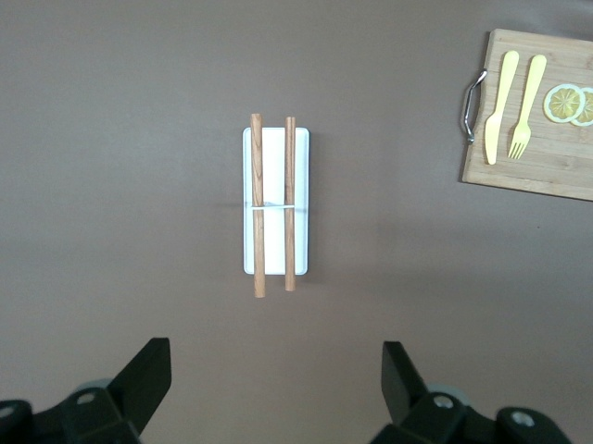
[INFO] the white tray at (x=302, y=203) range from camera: 58.7 centimetres
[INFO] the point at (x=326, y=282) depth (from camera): 61.2 centimetres
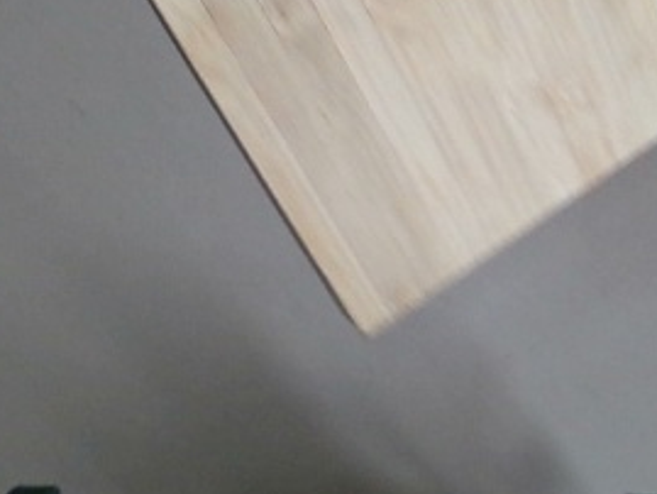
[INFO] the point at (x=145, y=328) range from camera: 49.8 centimetres
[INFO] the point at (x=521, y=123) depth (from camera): 51.3 centimetres
